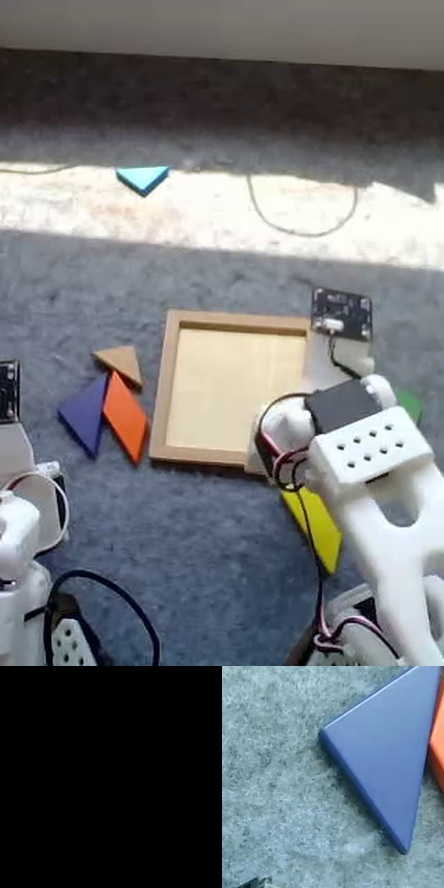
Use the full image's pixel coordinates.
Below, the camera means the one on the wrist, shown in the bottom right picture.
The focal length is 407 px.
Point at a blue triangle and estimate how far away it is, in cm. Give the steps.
Pixel: (389, 762)
Edges: (318, 732), (427, 751)
Span in pixels = √((427 - 318)² + (751 - 732)²) = 111 px
True span ≈ 3.4 cm
Distance = focal length · true span / span in pixels = 407 · 3.4 / 111 = 12.5 cm
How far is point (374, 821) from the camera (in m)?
0.132
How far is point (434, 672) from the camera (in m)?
0.126
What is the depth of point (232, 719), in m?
0.131
